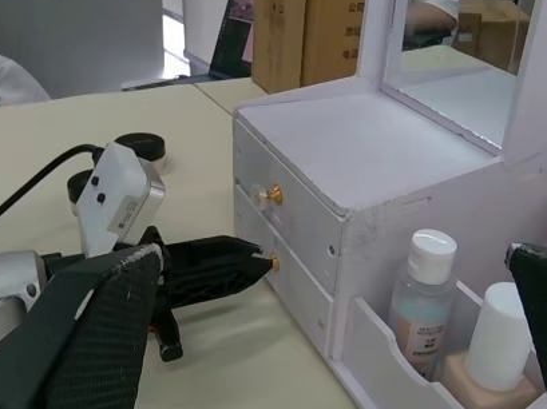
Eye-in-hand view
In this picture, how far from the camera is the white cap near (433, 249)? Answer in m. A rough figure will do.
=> Approx. 0.26 m.
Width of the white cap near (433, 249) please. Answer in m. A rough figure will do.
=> Approx. 0.02 m.
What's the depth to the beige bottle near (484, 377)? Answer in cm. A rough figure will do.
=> Approx. 23 cm.
